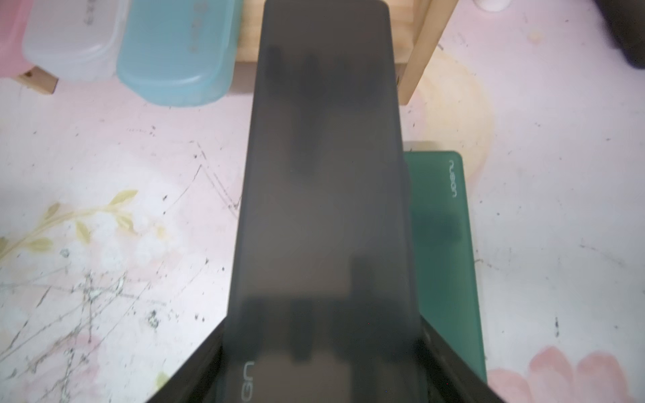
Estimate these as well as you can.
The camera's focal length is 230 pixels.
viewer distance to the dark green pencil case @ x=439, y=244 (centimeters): 16.5
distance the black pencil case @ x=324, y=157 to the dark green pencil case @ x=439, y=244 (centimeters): 12.0
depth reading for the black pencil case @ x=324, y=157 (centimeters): 9.6
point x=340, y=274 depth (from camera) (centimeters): 8.2
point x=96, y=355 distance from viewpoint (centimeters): 19.3
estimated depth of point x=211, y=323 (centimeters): 19.0
